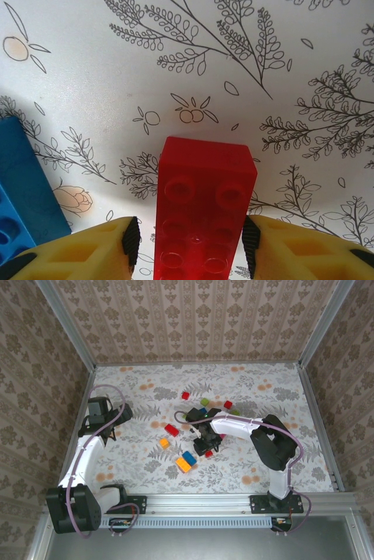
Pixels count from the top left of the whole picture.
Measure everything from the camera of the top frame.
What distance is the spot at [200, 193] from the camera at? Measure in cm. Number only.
7.5

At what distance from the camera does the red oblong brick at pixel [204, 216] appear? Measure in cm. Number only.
7.9

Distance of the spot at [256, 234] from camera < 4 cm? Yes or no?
no

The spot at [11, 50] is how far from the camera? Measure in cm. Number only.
7.8

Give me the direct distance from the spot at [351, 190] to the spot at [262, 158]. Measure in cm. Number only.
4.1

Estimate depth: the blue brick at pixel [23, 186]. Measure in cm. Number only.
8.9

